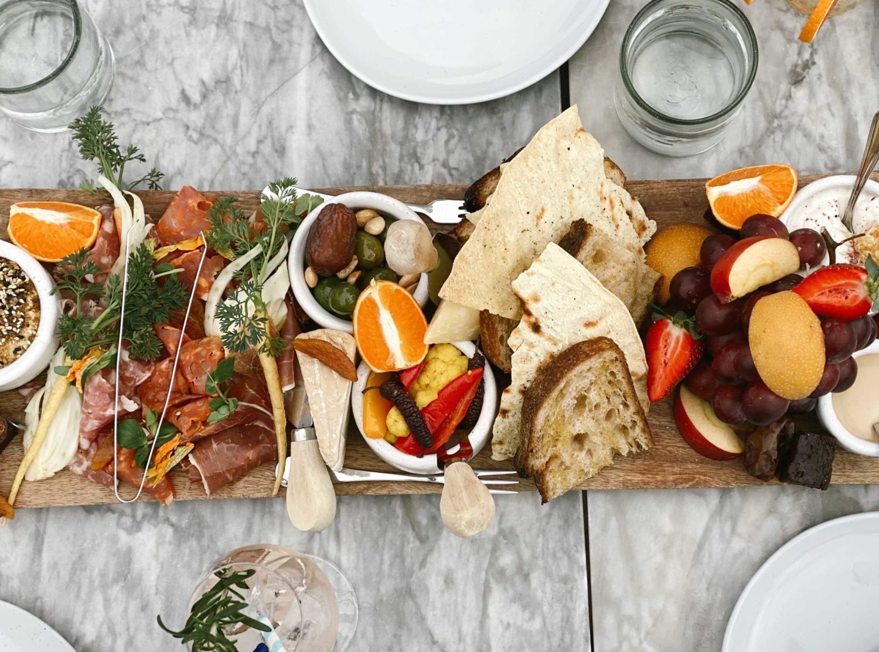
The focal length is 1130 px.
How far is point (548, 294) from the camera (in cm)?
74.9
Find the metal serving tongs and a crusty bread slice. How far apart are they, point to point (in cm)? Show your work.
Metal serving tongs: at (170, 382), depth ≈ 79.2 cm
Crusty bread slice: at (579, 416), depth ≈ 77.5 cm
Gap across the image ≈ 28.6 cm
Depth gap = 79.2 - 77.5 = 1.7 cm
Distance = √(gap across the image² + depth gap²) = √(28.6² + 1.7²) = 28.7 cm
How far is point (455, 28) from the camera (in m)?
0.88
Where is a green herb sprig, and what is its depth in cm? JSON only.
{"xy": [253, 275], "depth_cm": 78.4}
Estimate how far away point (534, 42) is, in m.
0.87
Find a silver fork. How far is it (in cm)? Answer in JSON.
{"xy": [407, 478], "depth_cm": 80.0}
